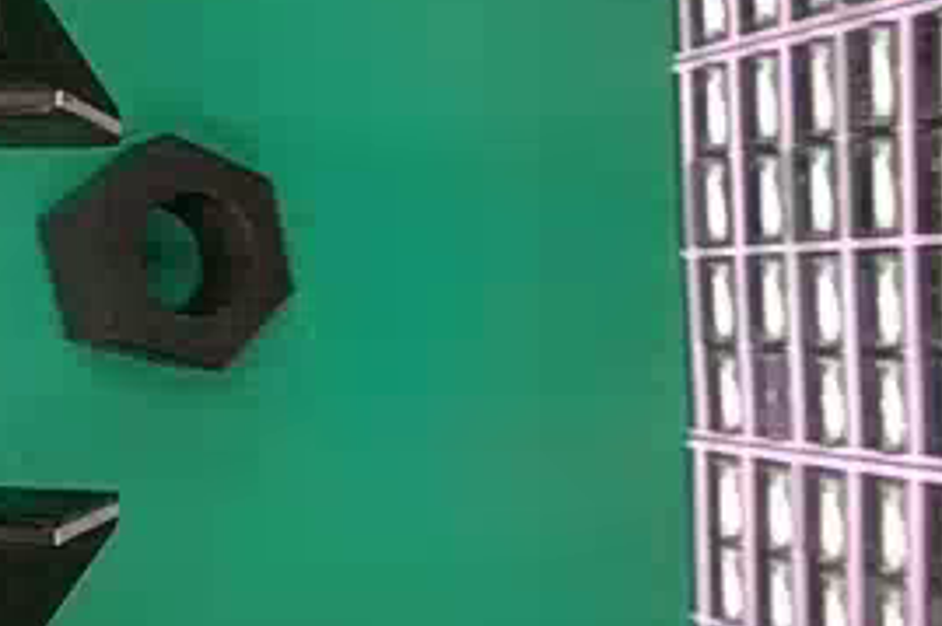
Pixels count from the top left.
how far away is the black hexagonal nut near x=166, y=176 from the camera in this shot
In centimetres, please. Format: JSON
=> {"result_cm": 29.3}
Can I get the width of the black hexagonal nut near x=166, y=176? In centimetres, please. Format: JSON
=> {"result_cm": 9.0}
